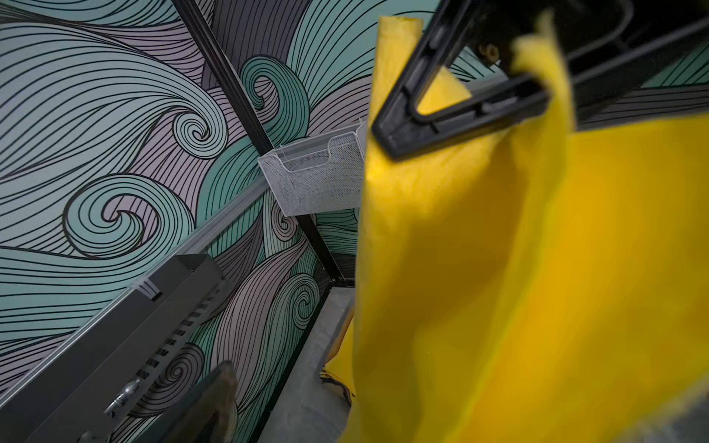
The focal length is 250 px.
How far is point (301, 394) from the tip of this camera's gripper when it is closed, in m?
0.579

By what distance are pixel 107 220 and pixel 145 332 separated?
0.695 feet

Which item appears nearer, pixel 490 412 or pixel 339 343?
pixel 490 412

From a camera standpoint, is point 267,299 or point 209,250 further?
point 267,299

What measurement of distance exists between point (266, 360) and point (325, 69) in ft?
2.128

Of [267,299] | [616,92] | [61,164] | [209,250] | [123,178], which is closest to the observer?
[616,92]

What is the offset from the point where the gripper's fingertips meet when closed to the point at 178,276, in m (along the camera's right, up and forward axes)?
(-0.301, -0.029, 0.346)

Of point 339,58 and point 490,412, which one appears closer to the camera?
point 490,412

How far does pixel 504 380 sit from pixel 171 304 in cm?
38.2

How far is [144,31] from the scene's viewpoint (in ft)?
1.502

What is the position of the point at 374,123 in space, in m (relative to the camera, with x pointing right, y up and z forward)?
(0.008, 0.033, 0.083)

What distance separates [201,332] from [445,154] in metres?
0.587

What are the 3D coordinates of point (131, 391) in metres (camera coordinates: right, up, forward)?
(-0.259, -0.181, 0.294)

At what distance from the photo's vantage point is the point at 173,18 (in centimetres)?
50.1

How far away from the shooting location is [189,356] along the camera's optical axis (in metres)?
0.488

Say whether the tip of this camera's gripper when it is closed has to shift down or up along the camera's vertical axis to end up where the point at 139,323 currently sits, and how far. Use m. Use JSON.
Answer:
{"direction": "down", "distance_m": 0.089}

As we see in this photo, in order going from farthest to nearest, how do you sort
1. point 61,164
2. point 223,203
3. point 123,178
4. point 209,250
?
point 223,203, point 209,250, point 123,178, point 61,164

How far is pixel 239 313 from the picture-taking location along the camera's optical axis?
0.584m

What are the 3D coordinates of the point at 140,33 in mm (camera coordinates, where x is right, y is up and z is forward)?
(-381, 333, 454)

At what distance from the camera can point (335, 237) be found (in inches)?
30.78

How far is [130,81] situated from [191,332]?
0.420m

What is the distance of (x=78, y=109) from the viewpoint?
0.379 meters

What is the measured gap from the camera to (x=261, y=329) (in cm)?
63.1

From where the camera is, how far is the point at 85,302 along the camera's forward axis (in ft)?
1.212

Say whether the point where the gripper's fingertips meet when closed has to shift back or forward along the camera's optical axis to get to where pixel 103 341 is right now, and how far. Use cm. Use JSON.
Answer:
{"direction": "forward", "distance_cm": 25.9}

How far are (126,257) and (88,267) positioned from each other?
46mm

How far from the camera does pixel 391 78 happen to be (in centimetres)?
8.4
